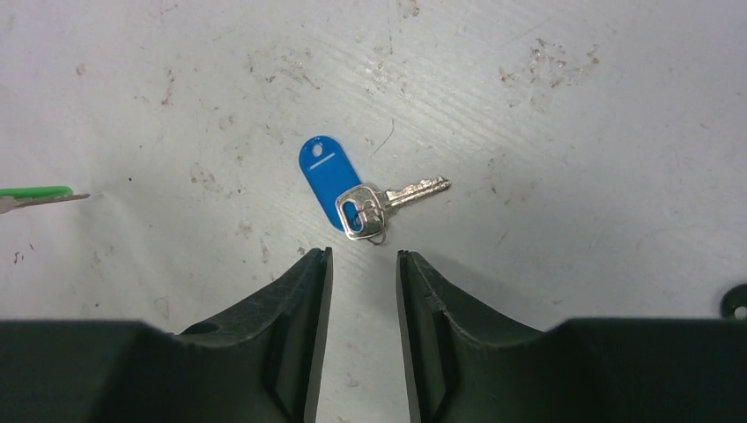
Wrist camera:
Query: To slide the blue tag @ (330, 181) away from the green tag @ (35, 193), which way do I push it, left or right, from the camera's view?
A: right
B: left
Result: A: right
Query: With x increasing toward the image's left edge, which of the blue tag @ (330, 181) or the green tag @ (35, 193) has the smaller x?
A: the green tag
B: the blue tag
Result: B: the blue tag
